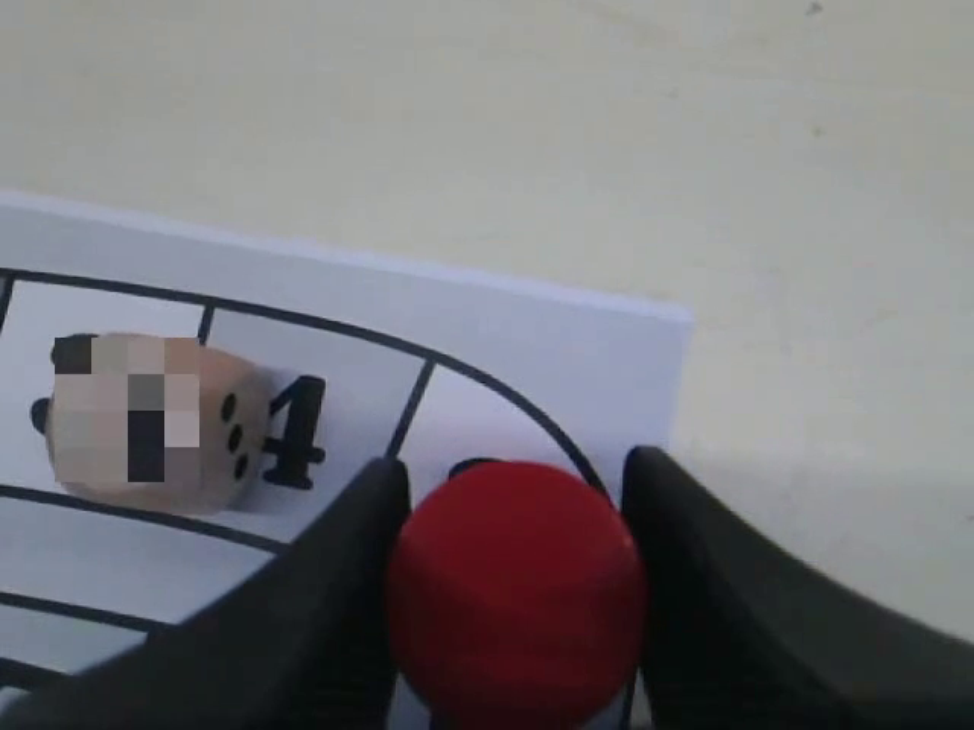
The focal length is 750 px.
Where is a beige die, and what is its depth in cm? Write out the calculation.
Position in the image: (157, 418)
Endpoints: (146, 508), (168, 337)
Apparent size = √((168 − 146)² + (508 − 337)²) = 172 px
Physical size ≈ 2.9 cm
Depth = focal length × physical size ÷ apparent size = 750 × 2.9 ÷ 172 = 12.6 cm
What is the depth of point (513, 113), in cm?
16.8
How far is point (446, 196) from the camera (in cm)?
16.5
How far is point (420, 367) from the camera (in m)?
0.158
